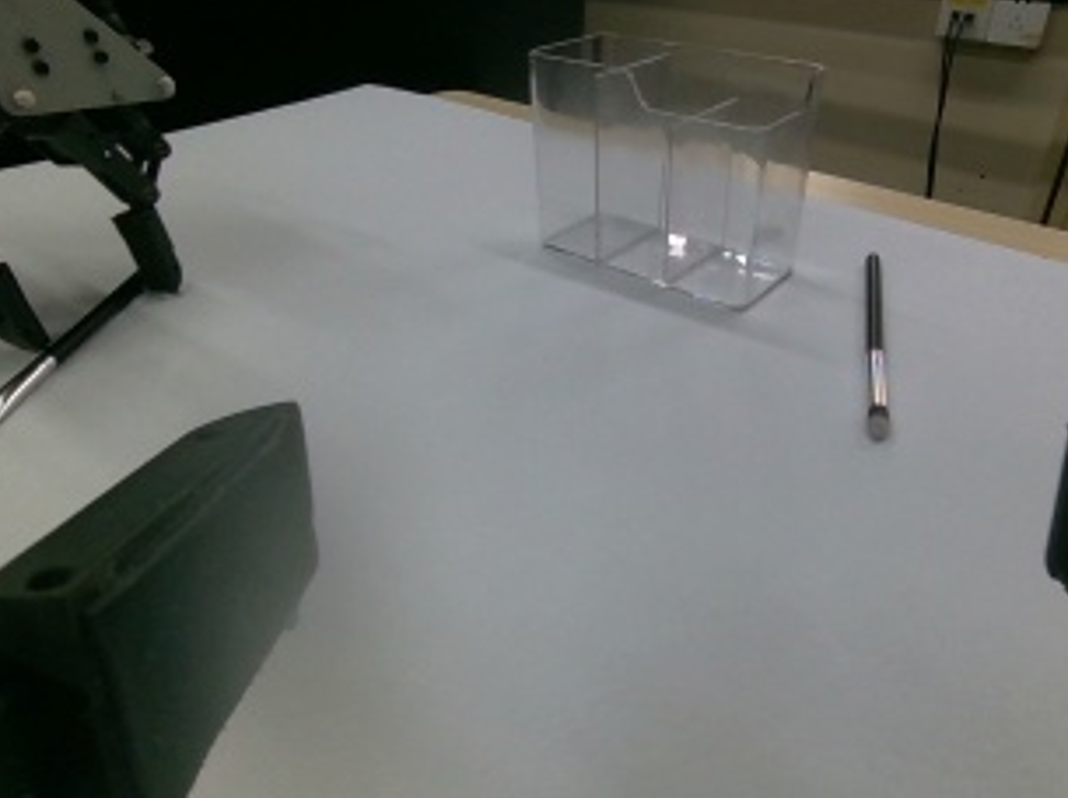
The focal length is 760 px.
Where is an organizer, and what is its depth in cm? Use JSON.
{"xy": [670, 124], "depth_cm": 32.7}
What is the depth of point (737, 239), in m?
0.34
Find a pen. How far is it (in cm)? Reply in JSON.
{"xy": [877, 418], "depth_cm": 27.9}
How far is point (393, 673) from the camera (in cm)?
19.8
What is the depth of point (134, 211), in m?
0.35
